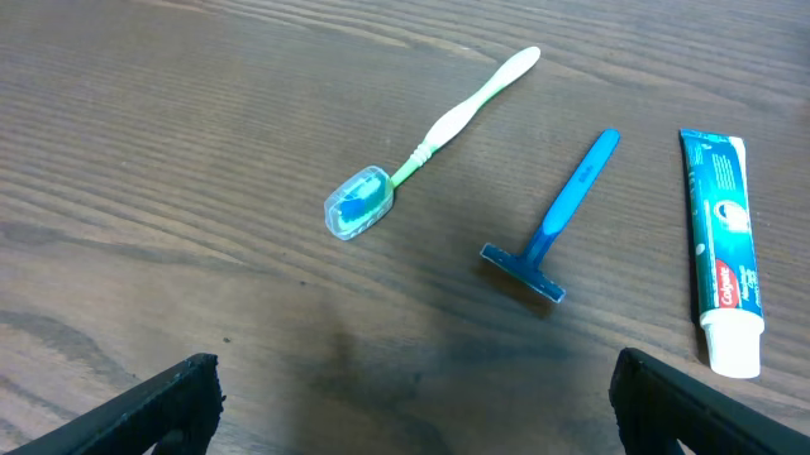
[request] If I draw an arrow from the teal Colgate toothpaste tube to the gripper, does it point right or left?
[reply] left
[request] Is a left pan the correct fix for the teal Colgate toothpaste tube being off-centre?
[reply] no
